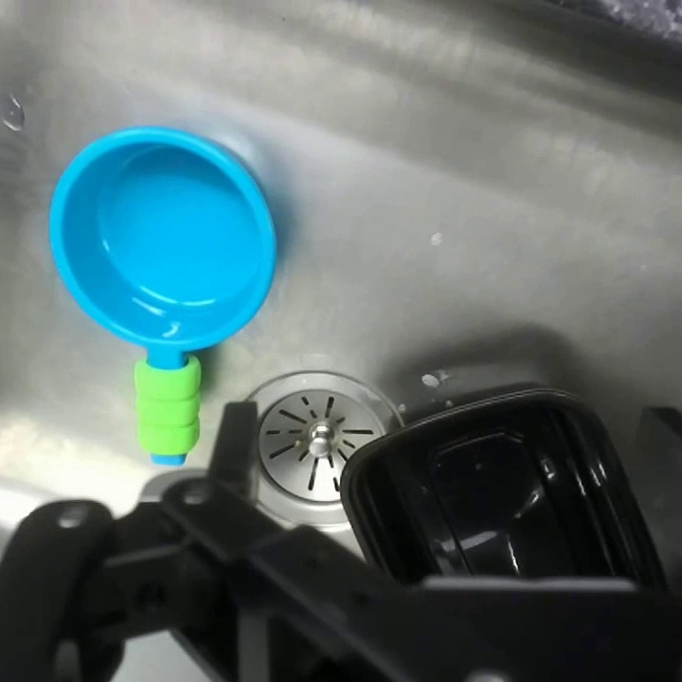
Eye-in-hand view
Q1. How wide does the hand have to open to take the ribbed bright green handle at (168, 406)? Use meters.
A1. About 0.036 meters

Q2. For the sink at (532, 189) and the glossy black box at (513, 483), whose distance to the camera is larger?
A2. The glossy black box

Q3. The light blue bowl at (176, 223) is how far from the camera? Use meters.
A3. About 0.389 meters

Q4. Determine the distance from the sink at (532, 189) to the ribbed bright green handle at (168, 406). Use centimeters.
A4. About 23.4 centimeters

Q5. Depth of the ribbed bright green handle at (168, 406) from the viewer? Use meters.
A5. About 0.400 meters

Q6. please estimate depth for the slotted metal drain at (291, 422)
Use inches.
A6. About 17.7 inches

